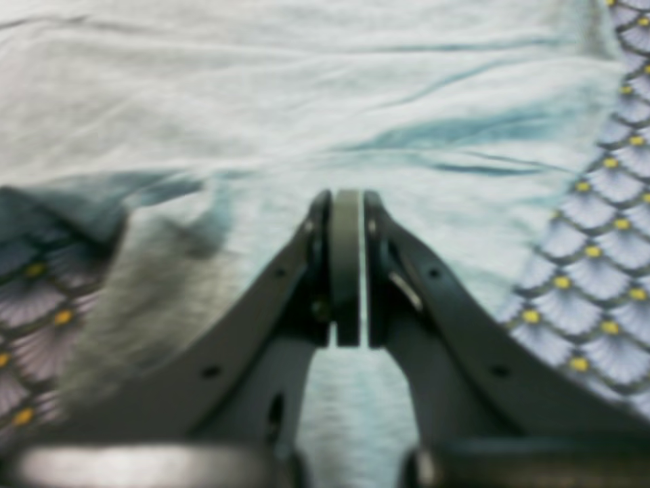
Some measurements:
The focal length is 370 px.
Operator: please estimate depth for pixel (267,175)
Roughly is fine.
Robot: 20 centimeters or so.
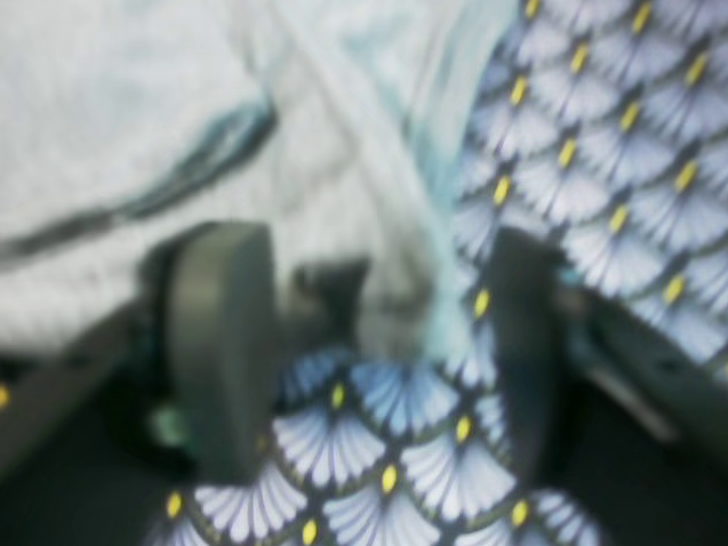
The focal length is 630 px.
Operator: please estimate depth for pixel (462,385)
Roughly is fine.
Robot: 18 centimeters or so.
